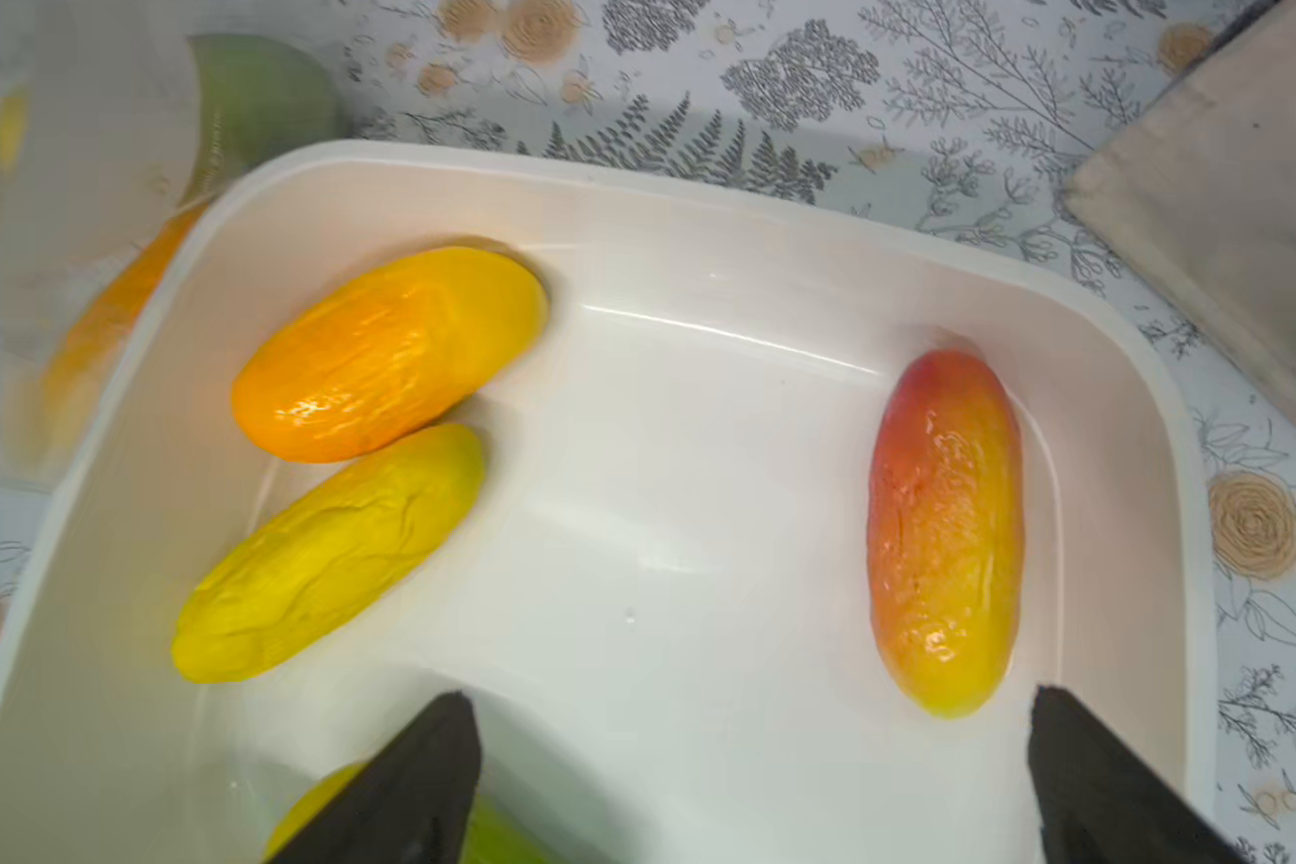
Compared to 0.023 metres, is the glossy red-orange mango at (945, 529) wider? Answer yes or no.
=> Yes
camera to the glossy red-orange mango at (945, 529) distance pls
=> 0.227 metres
